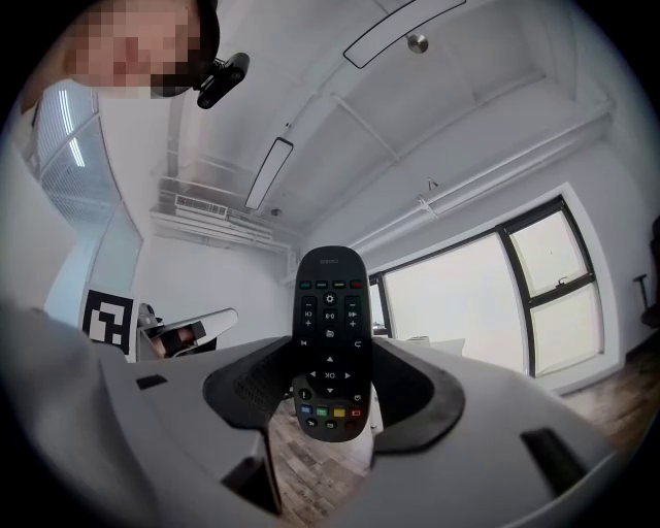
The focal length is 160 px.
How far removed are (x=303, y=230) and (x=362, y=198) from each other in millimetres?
1616

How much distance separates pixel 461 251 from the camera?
149.2 centimetres

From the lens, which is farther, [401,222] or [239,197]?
[239,197]

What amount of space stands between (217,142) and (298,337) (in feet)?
8.730

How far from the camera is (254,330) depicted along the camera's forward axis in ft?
8.414

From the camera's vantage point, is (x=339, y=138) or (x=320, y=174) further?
(x=320, y=174)

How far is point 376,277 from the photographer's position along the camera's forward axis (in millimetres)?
2281

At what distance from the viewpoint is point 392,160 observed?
1856mm

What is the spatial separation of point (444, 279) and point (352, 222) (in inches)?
59.10

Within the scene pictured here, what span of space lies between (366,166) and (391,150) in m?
0.483

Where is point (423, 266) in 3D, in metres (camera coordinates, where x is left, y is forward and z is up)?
(-1.156, 1.838, -0.035)

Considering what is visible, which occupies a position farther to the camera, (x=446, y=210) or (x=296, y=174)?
(x=296, y=174)

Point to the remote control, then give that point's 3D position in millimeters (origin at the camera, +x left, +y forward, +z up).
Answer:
(330, 345), at (2, 91, -52)

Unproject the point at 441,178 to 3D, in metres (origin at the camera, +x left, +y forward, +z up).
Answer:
(-1.169, 1.353, 0.915)

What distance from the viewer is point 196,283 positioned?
220.3 centimetres

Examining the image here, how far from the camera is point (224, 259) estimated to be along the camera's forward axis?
8.572 feet

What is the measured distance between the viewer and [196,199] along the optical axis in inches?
70.92

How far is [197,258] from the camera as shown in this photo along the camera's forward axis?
2313 millimetres
